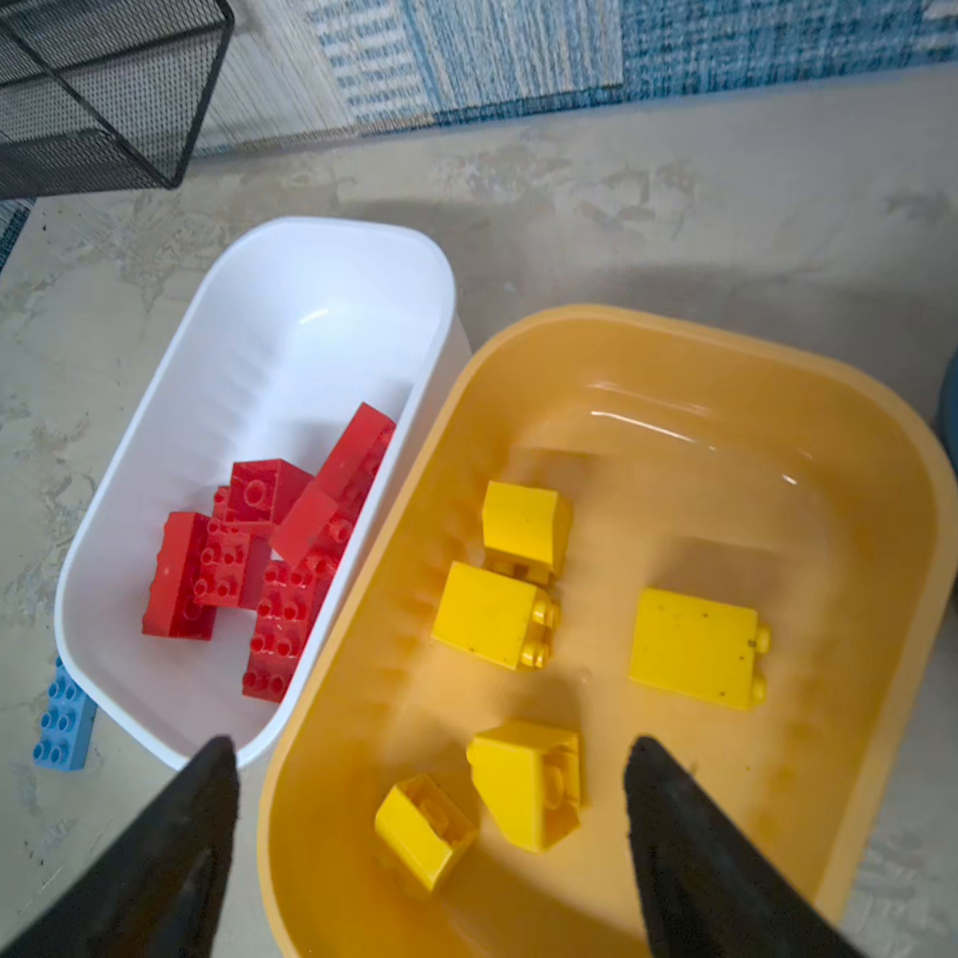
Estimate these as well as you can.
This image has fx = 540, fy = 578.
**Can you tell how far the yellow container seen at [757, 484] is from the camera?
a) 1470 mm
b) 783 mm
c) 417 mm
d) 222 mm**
d)

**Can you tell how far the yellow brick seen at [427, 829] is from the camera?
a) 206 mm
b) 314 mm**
a)

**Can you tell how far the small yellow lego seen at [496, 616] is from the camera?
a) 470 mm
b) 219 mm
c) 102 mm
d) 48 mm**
b)

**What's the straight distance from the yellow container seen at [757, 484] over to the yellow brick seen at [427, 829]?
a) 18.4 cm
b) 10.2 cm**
a)

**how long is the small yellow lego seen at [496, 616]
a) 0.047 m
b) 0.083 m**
a)

